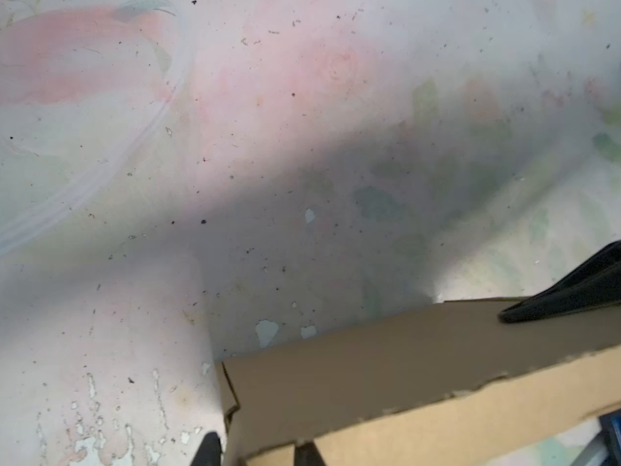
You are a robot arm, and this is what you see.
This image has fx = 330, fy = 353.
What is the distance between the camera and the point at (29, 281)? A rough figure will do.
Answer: That's 8in.
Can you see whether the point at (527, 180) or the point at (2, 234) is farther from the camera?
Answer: Probably the point at (527, 180).
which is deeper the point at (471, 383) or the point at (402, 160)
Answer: The farther one is the point at (402, 160).
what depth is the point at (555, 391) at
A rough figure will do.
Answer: Maybe 5in.
